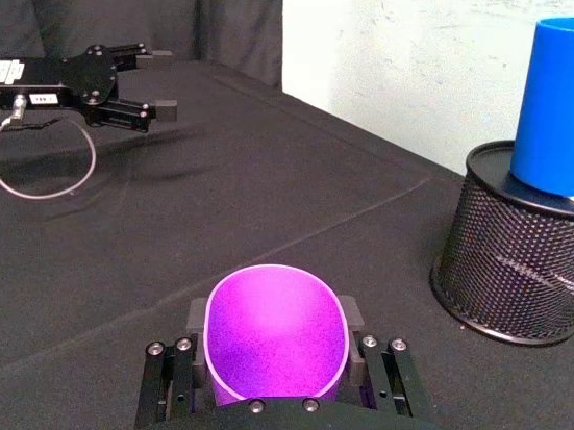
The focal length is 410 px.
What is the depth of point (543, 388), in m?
0.224
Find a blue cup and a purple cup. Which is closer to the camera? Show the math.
Blue cup: at (546, 143), depth ≈ 20.8 cm
Purple cup: at (275, 320), depth ≈ 17.2 cm
Depths: 17.2 < 20.8
Closer to the camera: purple cup
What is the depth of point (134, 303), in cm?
28.3
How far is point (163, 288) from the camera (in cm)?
29.5
